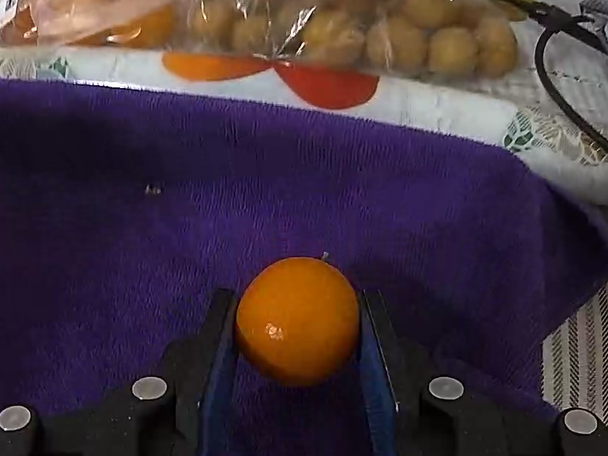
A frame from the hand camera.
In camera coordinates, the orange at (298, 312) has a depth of 100 mm.
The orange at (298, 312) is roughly 29 mm across.
